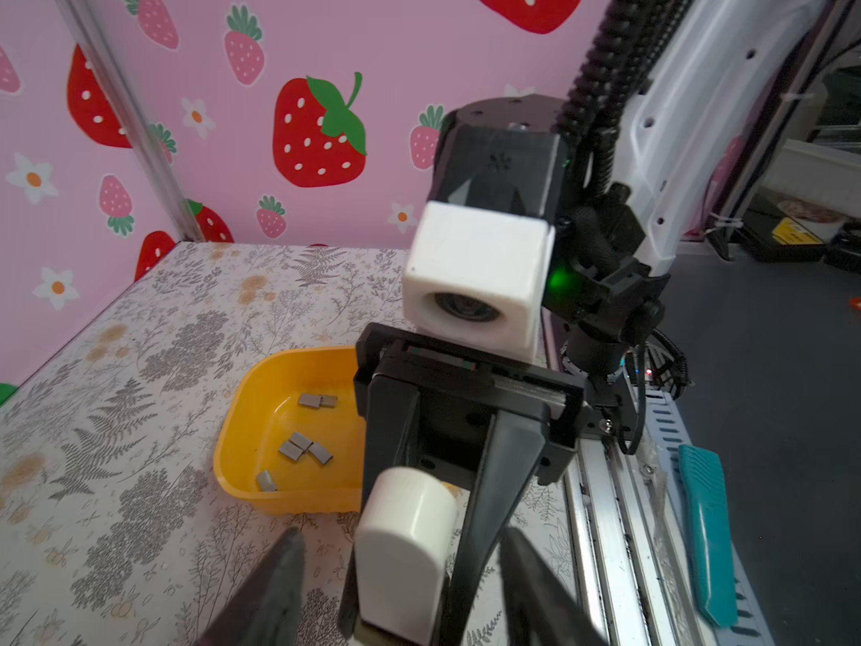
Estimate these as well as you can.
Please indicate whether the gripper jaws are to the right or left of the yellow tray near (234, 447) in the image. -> right
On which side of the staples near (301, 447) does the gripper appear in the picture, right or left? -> right
